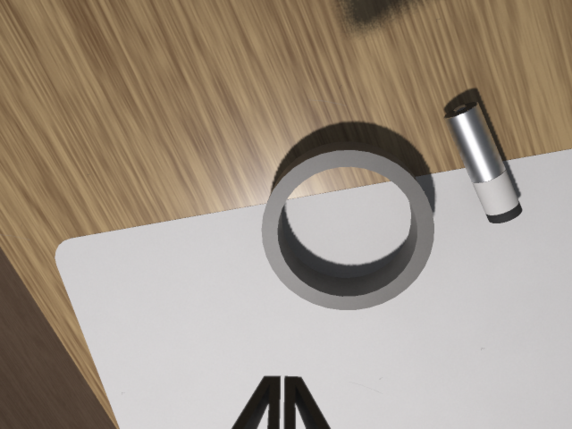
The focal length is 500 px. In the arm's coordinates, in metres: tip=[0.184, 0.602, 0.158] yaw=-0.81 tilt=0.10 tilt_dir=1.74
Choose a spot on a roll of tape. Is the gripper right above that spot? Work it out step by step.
Roll of tape: pixel (358, 286)
Spot straight below the gripper: (312, 189)
Error right in the image ~ 0.030 m
Error up in the image ~ -0.054 m
Image right, in the arm's axes = (cos(yaw), sin(yaw)) = (cos(-0.81), sin(-0.81)) = (0.689, -0.724)
Image up, in the arm's axes = (-sin(yaw), cos(yaw)) = (0.724, 0.689)
Move = error right * image right + error up * image up = 0.030 * (0.689, -0.724) + (-0.054) * (0.724, 0.689) = (-0.018, -0.059) m
Goal = tip + move = (0.184, 0.602) + (-0.018, -0.059) = (0.166, 0.543) m
Length of the move = sqrt((-0.018)**2 + (-0.059)**2) = 0.062 m
Lined up (within 0.02 m)? 0.062 >= 0.02, so no
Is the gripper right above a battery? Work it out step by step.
Battery: pixel (483, 163)
Spot straight below the gripper: (312, 189)
Error right in the image ~ 0.089 m
Error up in the image ~ 0.023 m
Image right, in the arm's axes = (cos(yaw), sin(yaw)) = (cos(-0.81), sin(-0.81)) = (0.689, -0.724)
Image up, in the arm's axes = (-sin(yaw), cos(yaw)) = (0.724, 0.689)
Move = error right * image right + error up * image up = 0.089 * (0.689, -0.724) + 0.023 * (0.724, 0.689) = (0.078, -0.049) m
Goal = tip + move = (0.184, 0.602) + (0.078, -0.049) = (0.262, 0.553) m
Length of the move = sqrt(0.078**2 + (-0.049)**2) = 0.092 m
Lined up (within 0.02 m)? 0.092 >= 0.02, so no
